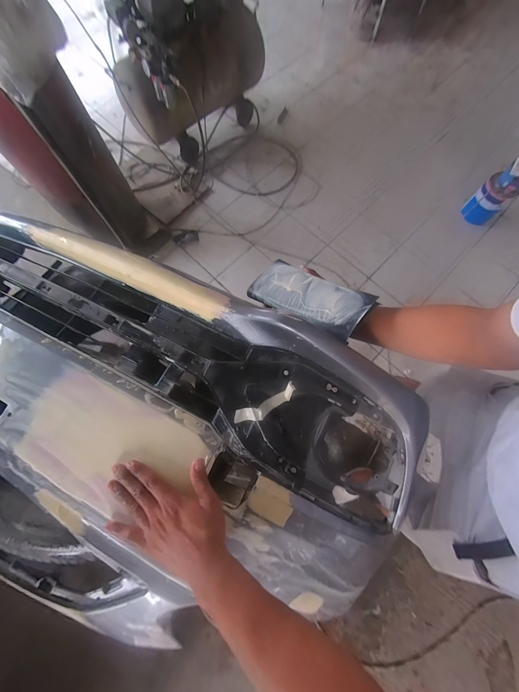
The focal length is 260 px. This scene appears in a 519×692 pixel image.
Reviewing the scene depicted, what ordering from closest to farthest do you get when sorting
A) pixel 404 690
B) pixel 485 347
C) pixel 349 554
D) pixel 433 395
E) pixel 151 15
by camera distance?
pixel 485 347, pixel 349 554, pixel 433 395, pixel 404 690, pixel 151 15

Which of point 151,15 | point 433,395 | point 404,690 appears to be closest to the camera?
point 433,395

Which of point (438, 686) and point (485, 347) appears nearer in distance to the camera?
point (485, 347)

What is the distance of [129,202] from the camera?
1439 mm

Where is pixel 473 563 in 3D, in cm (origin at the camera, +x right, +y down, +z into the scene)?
(39.1, 39.7, 48.4)

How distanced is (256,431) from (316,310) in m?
0.231

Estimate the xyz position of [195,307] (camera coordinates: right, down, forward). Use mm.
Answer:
(-106, -63, 439)

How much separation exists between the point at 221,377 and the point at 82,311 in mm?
278

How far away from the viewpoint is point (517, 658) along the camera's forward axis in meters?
1.099

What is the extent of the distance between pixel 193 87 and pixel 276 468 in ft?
6.283

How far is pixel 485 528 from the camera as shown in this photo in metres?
0.453

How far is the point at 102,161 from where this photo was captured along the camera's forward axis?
1.209 meters

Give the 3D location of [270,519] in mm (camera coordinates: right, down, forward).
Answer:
(16, 253, 386)

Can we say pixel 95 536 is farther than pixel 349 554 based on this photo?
No

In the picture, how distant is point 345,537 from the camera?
0.434m

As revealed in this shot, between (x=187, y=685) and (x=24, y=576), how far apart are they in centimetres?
123.4

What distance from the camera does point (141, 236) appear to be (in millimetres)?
1560

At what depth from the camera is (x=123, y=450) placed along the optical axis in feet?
1.247

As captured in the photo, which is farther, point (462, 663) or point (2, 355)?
point (462, 663)

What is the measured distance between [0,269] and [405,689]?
6.433ft

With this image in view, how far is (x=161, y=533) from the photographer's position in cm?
33.6

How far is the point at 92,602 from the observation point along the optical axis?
405 mm

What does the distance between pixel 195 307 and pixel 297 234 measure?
135.8 cm
